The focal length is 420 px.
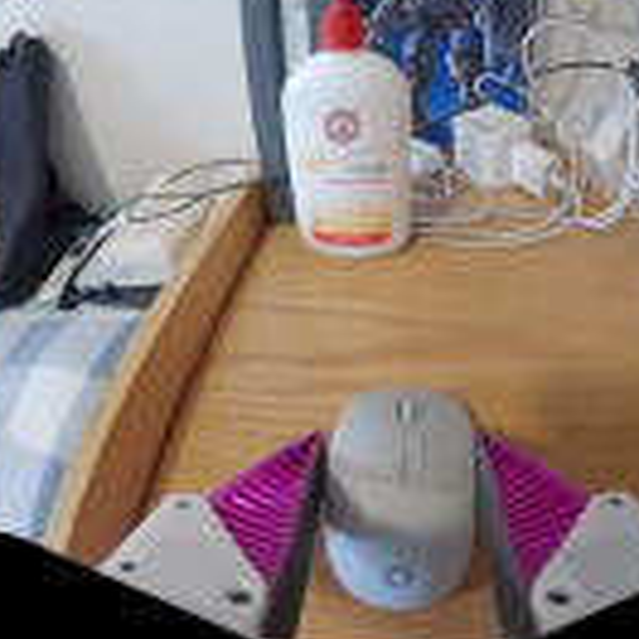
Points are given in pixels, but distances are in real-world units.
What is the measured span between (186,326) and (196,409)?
51mm

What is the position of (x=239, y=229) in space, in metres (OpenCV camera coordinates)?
(-0.064, -0.068, 0.321)

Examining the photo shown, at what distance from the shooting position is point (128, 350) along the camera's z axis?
0.225 m

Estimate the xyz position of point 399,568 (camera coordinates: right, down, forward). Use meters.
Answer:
(0.024, 0.088, 0.128)

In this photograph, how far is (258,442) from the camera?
222 millimetres

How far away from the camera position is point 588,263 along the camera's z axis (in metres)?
0.280

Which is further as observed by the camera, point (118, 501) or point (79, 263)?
point (79, 263)

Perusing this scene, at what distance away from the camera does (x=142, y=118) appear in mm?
559

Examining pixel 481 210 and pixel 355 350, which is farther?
pixel 481 210

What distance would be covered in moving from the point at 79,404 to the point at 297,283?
0.642ft

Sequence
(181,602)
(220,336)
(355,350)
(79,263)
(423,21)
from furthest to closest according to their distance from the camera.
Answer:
(79,263) > (423,21) > (220,336) > (355,350) > (181,602)

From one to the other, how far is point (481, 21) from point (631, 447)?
0.383 metres

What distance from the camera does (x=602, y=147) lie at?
286 millimetres

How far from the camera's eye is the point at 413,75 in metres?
0.366

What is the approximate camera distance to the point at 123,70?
501 mm

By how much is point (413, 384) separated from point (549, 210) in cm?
22.5

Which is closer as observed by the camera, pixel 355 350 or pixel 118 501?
pixel 118 501

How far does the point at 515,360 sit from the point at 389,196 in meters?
0.136

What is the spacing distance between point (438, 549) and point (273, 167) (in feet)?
0.961

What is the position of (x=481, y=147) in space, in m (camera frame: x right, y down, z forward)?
(0.146, -0.158, 0.346)

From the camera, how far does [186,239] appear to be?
1.498 feet

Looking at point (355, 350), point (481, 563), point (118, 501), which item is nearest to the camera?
point (481, 563)

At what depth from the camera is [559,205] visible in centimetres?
33.0
